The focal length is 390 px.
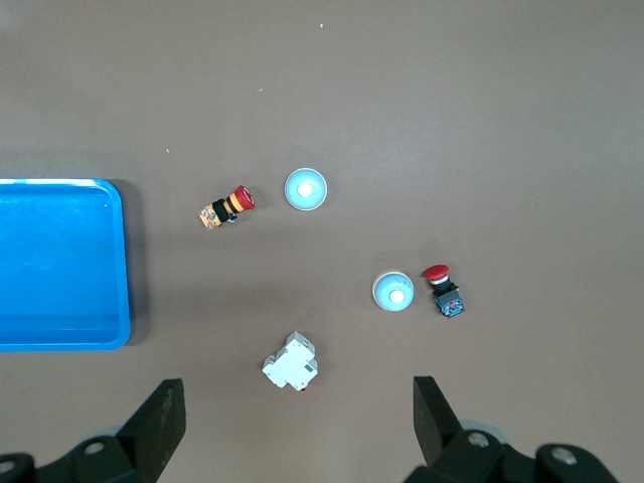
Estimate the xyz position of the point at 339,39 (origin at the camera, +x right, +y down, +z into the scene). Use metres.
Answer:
(0.022, -0.298, 0.568)

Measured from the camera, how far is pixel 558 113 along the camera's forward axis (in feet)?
1.928

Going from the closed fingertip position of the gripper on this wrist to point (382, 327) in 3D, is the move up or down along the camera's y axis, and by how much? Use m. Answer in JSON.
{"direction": "down", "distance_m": 0.077}

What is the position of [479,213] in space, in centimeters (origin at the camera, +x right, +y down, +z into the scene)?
(24.2, -4.6, 60.7)

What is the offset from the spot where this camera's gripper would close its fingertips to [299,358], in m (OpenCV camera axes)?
(-0.028, 0.119, 0.437)

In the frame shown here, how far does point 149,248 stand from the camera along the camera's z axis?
1.986 ft

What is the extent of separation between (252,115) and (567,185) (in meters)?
0.498

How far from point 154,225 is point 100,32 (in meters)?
0.289

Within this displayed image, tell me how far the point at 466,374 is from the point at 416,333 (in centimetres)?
11.4

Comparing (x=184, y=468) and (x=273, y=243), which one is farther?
(x=184, y=468)

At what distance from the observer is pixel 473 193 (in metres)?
0.603

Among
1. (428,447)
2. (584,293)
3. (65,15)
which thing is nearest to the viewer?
(428,447)

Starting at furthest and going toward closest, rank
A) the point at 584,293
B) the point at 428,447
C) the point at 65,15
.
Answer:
the point at 584,293
the point at 65,15
the point at 428,447

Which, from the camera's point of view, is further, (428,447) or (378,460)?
(378,460)

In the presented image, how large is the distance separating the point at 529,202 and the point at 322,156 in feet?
1.089

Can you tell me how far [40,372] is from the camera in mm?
630

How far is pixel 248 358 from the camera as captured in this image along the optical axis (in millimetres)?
634

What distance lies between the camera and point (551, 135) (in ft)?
1.943

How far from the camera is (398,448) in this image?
26.03 inches

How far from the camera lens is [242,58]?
569 mm

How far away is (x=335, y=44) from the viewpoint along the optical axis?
1.866 feet

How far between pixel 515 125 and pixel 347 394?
19.84 inches

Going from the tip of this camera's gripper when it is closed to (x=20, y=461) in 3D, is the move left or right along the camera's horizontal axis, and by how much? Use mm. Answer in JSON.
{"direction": "left", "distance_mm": 66}

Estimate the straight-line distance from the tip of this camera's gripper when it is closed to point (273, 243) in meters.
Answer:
0.454

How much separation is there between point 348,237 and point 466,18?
0.367m

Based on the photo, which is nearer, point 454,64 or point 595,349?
point 454,64

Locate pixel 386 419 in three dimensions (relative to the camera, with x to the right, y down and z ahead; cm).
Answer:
(10.5, 29.7, 65.4)
